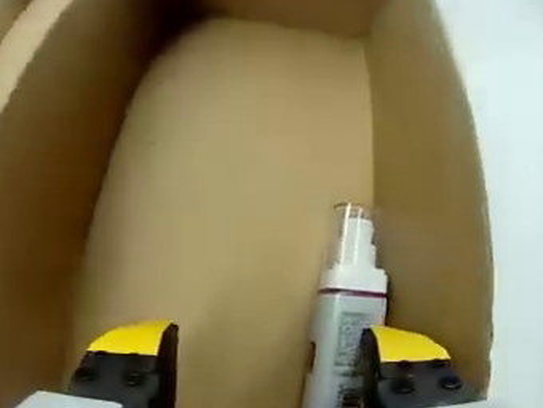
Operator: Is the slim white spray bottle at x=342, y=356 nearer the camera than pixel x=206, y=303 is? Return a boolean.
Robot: True
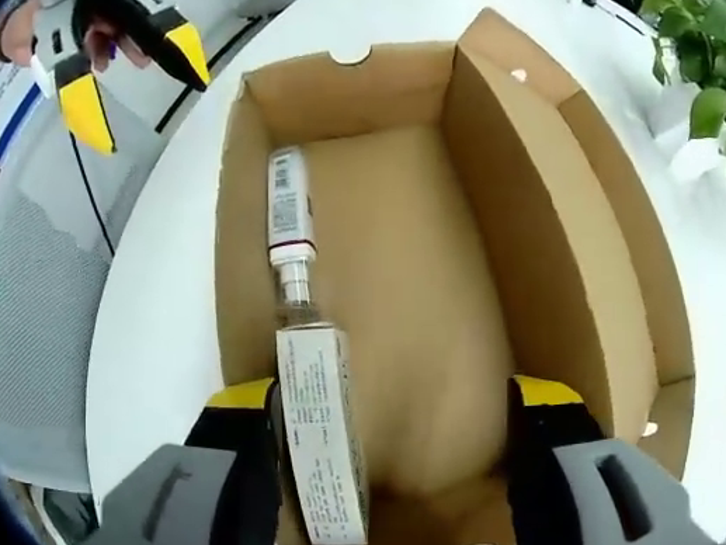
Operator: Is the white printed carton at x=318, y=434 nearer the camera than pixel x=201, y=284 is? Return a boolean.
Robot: True
